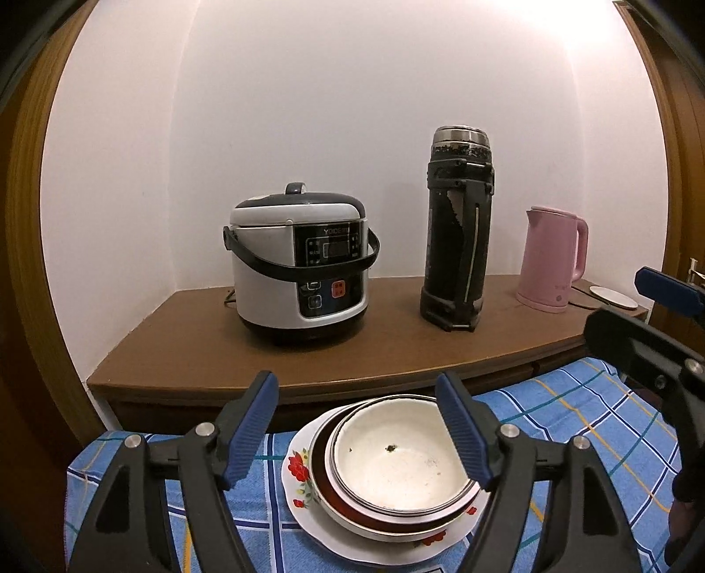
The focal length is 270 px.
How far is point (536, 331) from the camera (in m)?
0.422
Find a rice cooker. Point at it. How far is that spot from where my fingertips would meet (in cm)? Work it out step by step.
Where the fingertips would meet: pixel (354, 374), depth ≈ 13.1 cm
Rice cooker: pixel (297, 245), depth ≈ 31.1 cm
Forward = object depth − fingertip depth = 31.1 − 13.1 = 18.0 cm
Right of the fingertips ≈ -6.8 cm
Down from the fingertips ≈ -10.3 cm
Straight-line distance = √(forward² + right² + down²) = √(18.0² + (-6.8)² + (-10.3)²) = 21.8 cm
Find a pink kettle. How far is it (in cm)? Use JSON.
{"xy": [551, 265], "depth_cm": 48.2}
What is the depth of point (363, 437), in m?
0.210
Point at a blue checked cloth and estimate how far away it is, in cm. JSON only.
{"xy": [265, 516], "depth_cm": 17.4}
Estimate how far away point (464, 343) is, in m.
0.390
